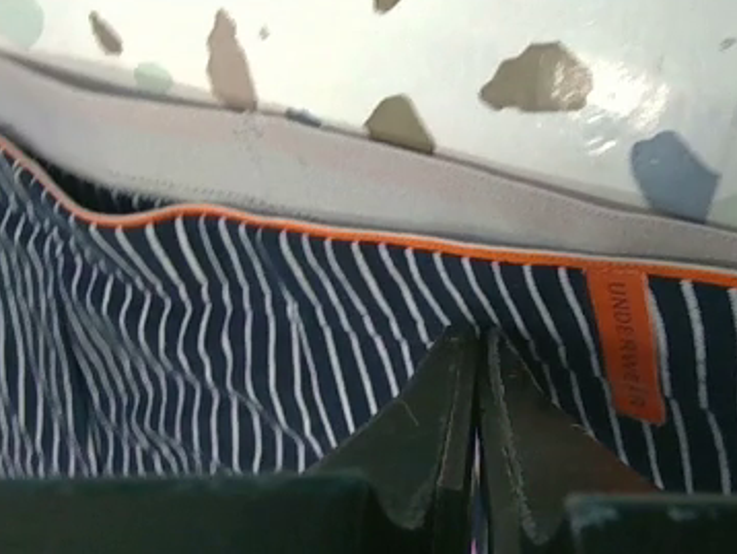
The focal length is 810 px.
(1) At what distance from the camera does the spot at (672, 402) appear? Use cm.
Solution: 13.0 cm.
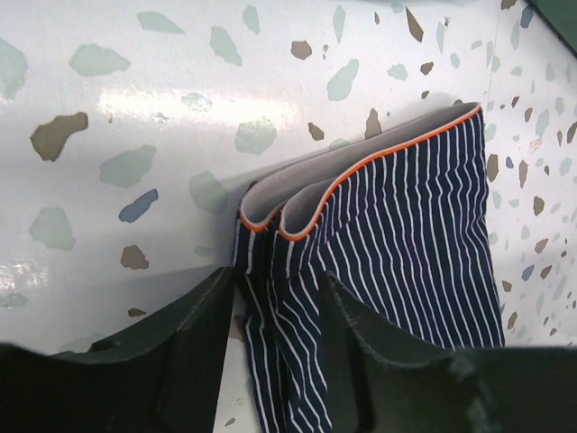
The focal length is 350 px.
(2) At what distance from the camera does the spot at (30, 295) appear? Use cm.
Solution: 11.7 cm.
